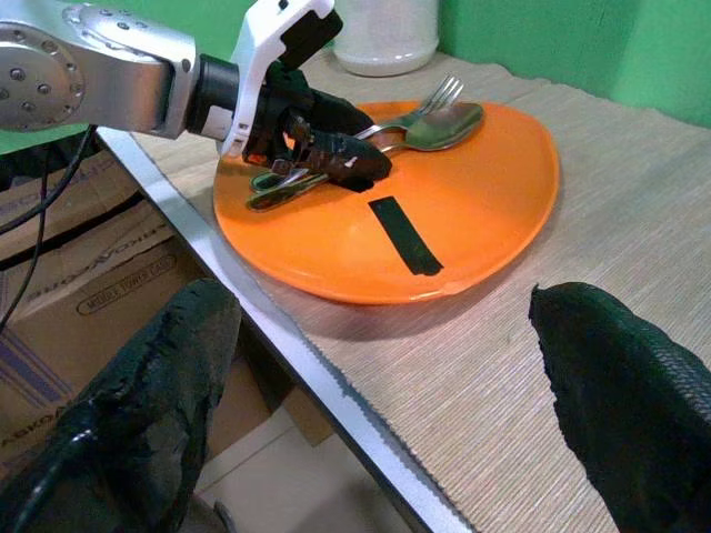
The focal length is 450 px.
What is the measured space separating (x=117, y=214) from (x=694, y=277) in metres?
0.656

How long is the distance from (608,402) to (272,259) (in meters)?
0.204

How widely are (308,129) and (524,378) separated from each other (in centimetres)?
17.9

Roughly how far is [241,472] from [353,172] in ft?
2.432

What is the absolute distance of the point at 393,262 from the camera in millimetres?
251

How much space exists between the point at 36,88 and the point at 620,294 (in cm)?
30.2

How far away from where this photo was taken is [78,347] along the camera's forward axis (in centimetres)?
57.5

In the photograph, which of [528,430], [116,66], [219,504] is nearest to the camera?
[528,430]

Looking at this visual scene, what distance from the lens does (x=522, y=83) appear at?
1.358ft

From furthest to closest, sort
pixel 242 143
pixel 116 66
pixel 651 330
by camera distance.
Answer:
pixel 242 143 > pixel 116 66 > pixel 651 330

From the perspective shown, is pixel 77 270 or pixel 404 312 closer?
pixel 404 312

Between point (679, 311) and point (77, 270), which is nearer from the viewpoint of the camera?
point (679, 311)

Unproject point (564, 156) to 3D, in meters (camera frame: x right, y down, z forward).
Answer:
(0.150, -0.078, 0.322)

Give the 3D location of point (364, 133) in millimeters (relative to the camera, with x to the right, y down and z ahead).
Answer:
(6, -96, 328)

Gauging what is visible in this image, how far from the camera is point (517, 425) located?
189mm

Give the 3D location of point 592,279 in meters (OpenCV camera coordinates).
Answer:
(0.126, 0.008, 0.239)

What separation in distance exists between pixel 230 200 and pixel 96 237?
403 millimetres

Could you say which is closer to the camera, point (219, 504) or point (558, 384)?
point (558, 384)

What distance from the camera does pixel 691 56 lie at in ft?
1.063

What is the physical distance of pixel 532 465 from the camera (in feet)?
0.581

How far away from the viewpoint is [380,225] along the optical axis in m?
0.276

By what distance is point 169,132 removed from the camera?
0.259m

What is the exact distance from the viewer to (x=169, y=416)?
6.7 centimetres
